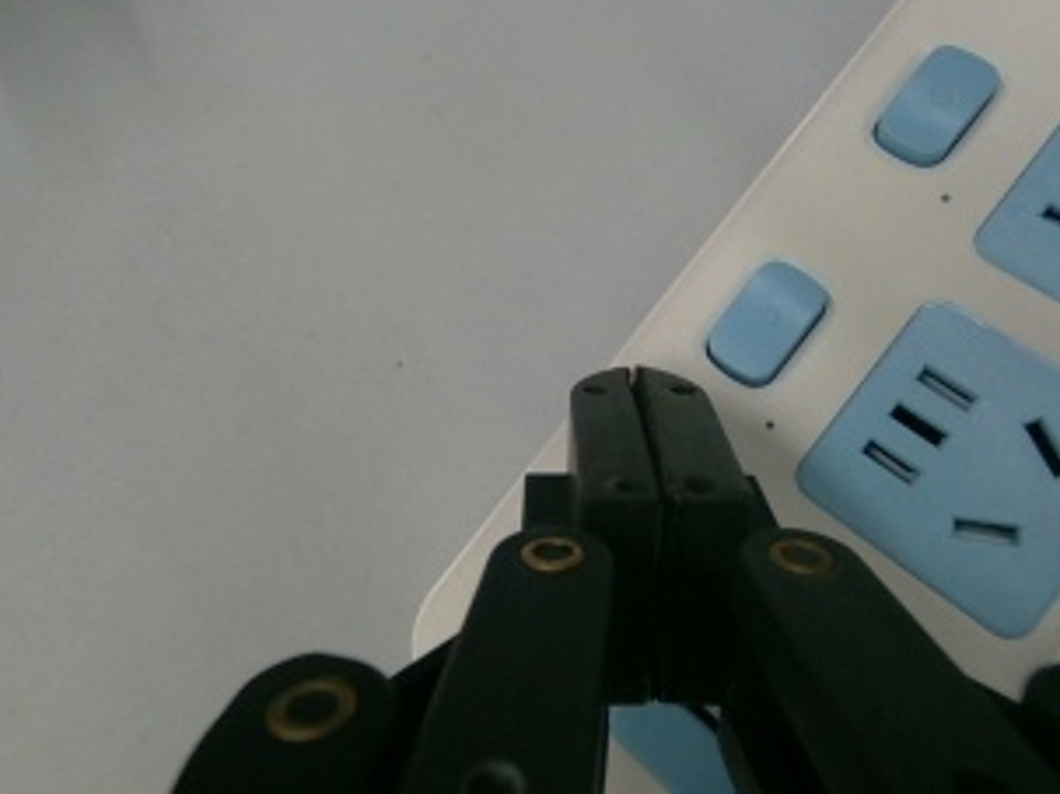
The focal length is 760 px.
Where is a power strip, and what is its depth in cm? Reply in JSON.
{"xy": [970, 320], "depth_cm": 10.4}
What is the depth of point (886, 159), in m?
0.11
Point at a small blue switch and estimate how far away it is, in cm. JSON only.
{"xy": [946, 92], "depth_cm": 11.1}
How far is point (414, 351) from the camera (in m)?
0.16
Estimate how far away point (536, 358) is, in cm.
15.0
